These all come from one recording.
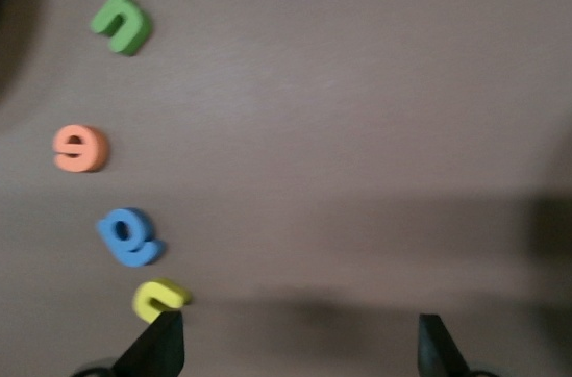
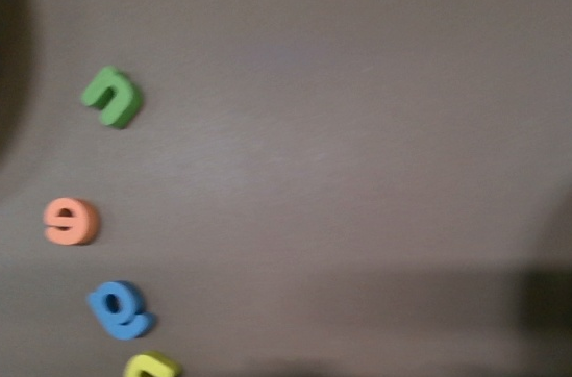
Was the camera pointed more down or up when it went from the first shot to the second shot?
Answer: Up
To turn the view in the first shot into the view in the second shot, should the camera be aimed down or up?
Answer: Up
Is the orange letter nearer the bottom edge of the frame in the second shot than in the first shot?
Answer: Yes
